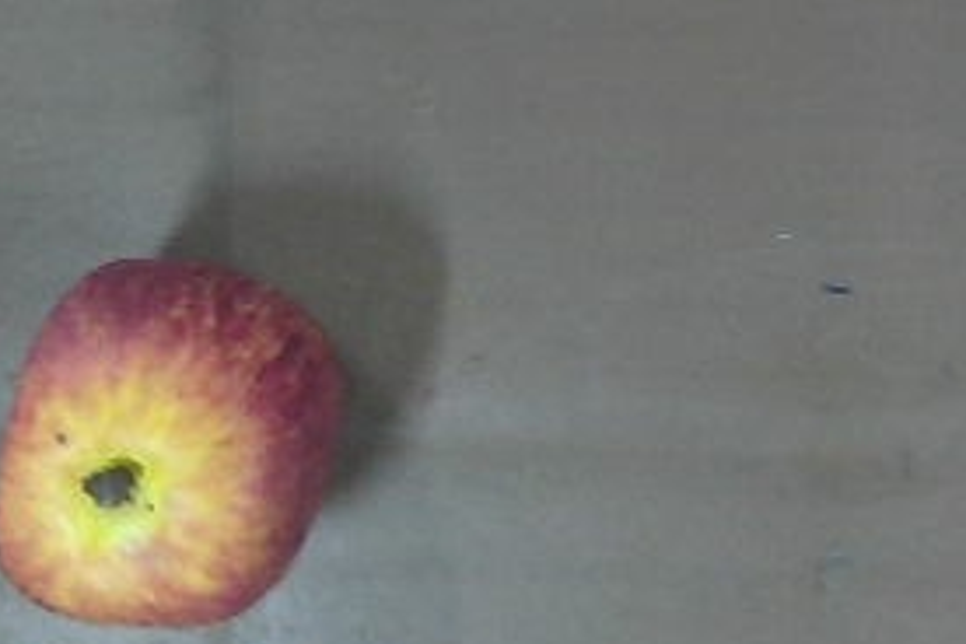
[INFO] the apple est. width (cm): 5.9
